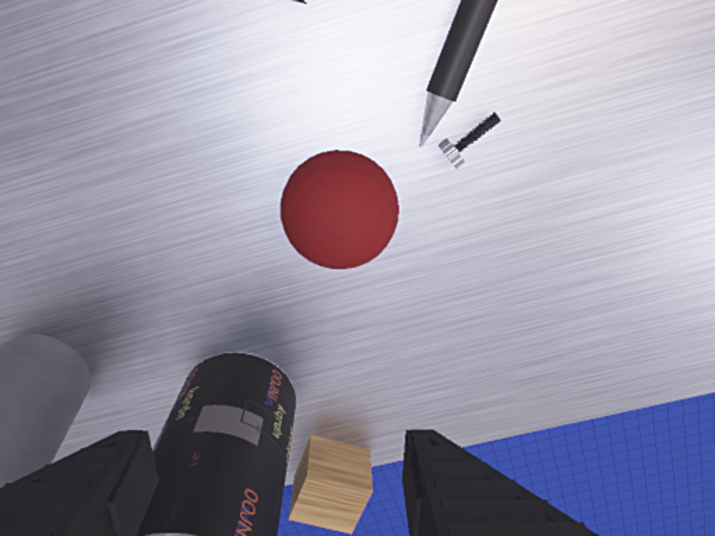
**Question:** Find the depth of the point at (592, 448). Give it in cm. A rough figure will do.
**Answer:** The point at (592, 448) sits about 32 cm away.

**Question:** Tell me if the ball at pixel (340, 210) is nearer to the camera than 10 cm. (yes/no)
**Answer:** No

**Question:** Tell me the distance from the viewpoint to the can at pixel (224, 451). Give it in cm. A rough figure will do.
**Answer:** Around 21 cm.

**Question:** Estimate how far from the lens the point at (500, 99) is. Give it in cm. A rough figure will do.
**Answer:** Maybe 23 cm.

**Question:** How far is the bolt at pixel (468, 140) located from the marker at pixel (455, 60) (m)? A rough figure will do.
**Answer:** Around 0.04 m, point to point.

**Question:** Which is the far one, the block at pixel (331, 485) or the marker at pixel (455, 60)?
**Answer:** The block, I'd say.

